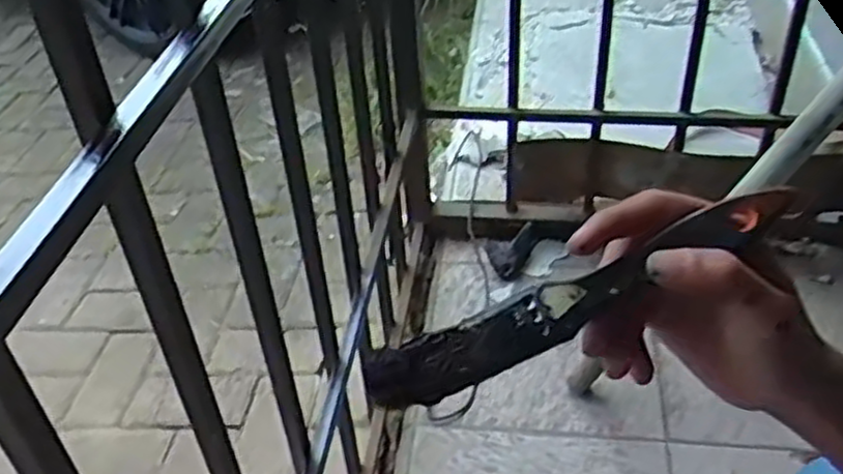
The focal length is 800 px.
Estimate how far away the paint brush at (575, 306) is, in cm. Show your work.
Opposite edges: (366, 391), (791, 205)
Physical span parallel to the image plane ≈ 18.0 cm
Span in pixels = √((791 − 366)² + (391 − 205)²) = 464 px
Depth = focal length × physical span / span in pixels = 800 × 18.0 / 464 = 31.0 cm
